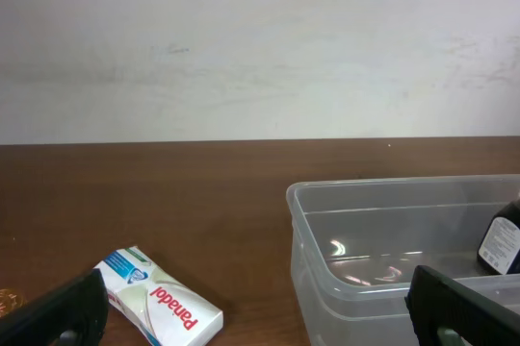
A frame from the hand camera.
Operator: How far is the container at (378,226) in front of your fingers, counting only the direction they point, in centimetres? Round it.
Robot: 20 centimetres or so.
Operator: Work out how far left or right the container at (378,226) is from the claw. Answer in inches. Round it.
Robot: From here, 5 inches right.
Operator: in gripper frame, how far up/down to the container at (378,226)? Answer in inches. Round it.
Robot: For the arm to point straight at the container at (378,226), its up/down shift in the end effector's frame is 5 inches down.
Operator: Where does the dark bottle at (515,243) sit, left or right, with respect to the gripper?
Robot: Right, I think.
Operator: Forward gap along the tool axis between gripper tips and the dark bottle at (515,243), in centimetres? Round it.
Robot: Roughly 17 centimetres ahead of the tips.
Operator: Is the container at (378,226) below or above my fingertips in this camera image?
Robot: The container at (378,226) appears above the fingertips in the camera image.
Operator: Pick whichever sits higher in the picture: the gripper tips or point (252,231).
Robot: In the picture, point (252,231) appears higher than the gripper tips.
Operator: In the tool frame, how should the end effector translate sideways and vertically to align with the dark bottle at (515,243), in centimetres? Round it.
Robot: It's 25 centimetres right and 12 centimetres down in the gripper's frame.
